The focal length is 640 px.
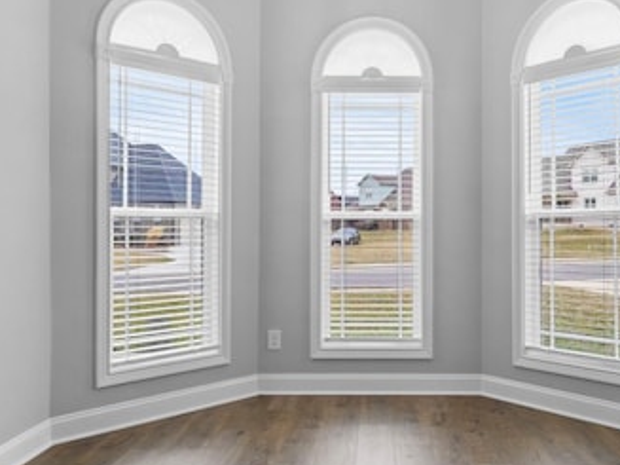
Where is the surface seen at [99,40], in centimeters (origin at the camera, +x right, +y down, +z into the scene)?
(-115, -106, 370)

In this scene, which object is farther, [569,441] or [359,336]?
[359,336]

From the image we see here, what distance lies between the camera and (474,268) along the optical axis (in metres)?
4.27

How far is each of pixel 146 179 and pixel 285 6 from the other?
59.3 inches

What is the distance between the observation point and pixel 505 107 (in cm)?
412

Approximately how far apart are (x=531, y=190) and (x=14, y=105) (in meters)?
2.96

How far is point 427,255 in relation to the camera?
430 centimetres

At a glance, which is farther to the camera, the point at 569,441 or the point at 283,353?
the point at 283,353

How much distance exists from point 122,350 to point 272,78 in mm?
1972

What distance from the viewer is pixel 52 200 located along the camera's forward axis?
11.7 feet

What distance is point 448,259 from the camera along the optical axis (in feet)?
14.1

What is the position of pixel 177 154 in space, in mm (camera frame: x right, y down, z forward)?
(-804, -480, 4077)

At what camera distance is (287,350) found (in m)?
4.41

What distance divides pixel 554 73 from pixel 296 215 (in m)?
1.89

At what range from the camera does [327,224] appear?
440cm

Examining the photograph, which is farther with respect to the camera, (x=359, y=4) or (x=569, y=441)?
(x=359, y=4)

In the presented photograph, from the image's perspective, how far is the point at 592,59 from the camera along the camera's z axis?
3.65 meters

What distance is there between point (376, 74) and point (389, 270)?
4.41 feet

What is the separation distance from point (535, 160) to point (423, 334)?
1375 mm

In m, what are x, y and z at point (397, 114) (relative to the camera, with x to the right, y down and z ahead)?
(0.60, -0.80, 4.36)

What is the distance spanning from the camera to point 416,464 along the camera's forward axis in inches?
121
